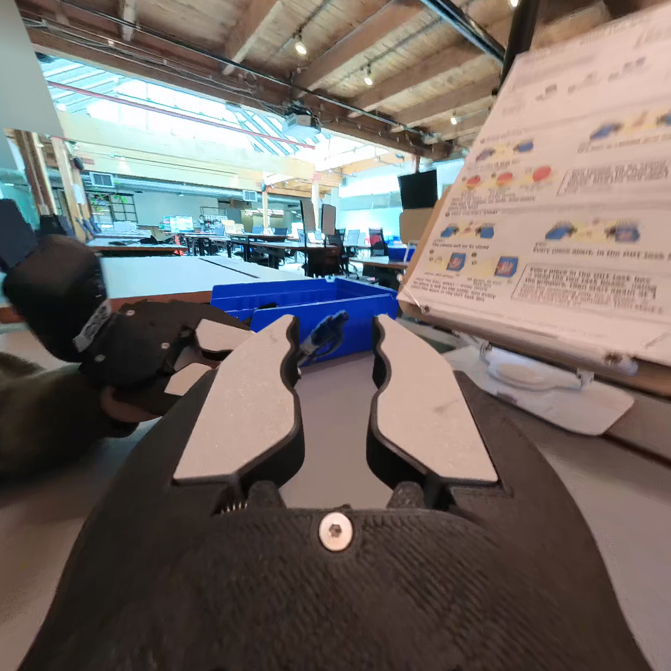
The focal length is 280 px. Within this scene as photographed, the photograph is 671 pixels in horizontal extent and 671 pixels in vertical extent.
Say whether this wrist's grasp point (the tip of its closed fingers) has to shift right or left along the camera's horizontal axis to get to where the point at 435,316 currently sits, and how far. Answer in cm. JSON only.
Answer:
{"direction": "right", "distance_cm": 13.2}

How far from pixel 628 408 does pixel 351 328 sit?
0.374 m

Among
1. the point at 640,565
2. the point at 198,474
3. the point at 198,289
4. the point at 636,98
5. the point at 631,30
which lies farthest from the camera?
the point at 198,289

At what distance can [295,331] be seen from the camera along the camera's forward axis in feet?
0.399

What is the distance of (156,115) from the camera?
4.941 meters

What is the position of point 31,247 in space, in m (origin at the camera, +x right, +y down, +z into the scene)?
(-1.154, -0.332, 1.068)

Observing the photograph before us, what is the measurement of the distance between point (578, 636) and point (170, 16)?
5.712 m

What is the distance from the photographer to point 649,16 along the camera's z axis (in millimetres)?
339

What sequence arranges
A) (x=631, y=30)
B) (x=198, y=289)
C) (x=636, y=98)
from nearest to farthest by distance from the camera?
(x=636, y=98) < (x=631, y=30) < (x=198, y=289)

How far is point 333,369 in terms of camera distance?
437 mm

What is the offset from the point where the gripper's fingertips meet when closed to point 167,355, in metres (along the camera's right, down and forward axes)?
(-0.127, 0.023, 0.068)

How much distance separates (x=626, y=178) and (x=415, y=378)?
378 millimetres

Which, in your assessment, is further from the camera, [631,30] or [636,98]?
[631,30]

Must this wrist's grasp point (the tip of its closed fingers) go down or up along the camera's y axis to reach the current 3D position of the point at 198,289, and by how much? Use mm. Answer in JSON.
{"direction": "up", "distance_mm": 116}

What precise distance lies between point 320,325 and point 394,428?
0.077m

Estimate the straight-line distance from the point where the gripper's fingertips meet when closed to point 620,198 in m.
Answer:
0.347

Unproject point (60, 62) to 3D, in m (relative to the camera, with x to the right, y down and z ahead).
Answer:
(-3.718, -3.690, 3.808)

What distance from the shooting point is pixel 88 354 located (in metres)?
0.200

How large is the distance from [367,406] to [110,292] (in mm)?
694

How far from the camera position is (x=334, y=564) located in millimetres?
46

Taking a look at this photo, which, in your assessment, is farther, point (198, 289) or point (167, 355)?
point (198, 289)

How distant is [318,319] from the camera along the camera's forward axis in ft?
1.365

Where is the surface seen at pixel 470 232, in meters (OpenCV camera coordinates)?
(0.184, -0.140, 0.385)

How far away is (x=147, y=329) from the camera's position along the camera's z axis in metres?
0.217

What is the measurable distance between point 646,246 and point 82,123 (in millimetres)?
7094

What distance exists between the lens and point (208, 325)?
231 millimetres

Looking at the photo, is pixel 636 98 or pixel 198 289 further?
pixel 198 289
